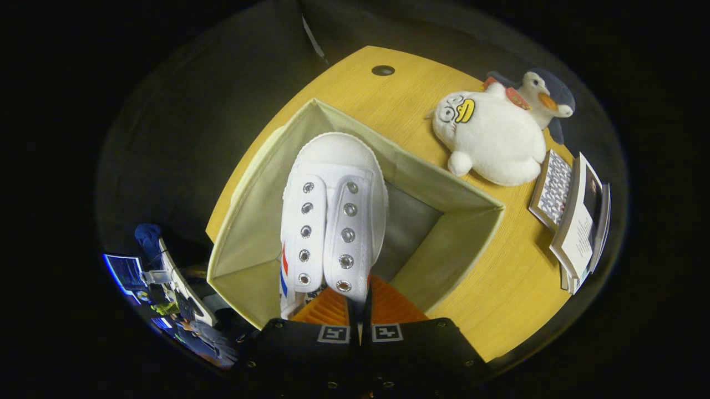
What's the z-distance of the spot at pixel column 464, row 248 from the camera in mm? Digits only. 127
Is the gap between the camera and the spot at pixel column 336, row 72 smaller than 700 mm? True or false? True
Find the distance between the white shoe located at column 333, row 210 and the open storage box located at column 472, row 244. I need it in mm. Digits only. 107
